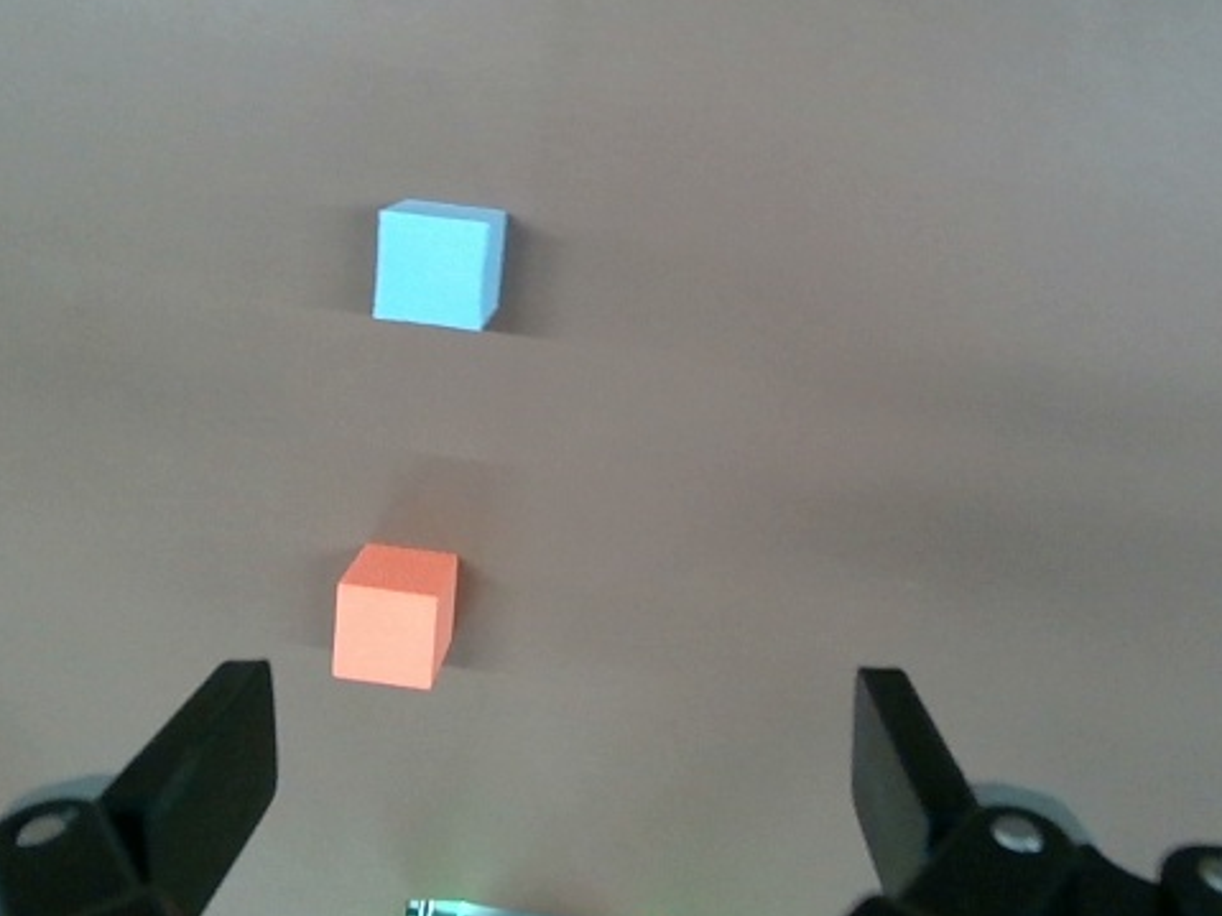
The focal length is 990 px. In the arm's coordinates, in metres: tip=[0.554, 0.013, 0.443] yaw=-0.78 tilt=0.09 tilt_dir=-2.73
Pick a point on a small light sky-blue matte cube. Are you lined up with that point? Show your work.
Small light sky-blue matte cube: pixel (437, 248)
Going straight down, the gripper lands at: (637, 284)
Gap right in the image: about -0.107 m
Gap up in the image: about 0.030 m
Image right, in the arm's axes = (cos(yaw), sin(yaw)) = (cos(-0.78), sin(-0.78)) = (0.711, -0.703)
Image up, in the arm's axes = (-sin(yaw), cos(yaw)) = (0.703, 0.711)
Move = gap right * image right + gap up * image up = -0.107 * (0.711, -0.703) + 0.030 * (0.703, 0.711) = (-0.055, 0.097) m
Goal = tip + move = (0.554, 0.013) + (-0.055, 0.097) = (0.499, 0.110) m
Length of the move = sqrt((-0.055)^2 + 0.097^2) = 0.112 m
Lined up (within 0.02 m)? 0.112 >= 0.02, so no
